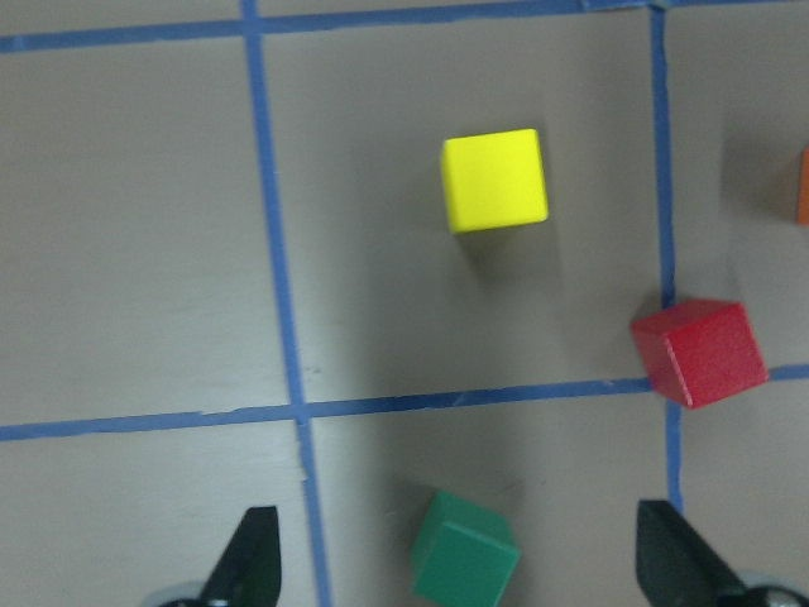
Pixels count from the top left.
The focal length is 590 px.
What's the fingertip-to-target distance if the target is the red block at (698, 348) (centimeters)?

26.7 cm.

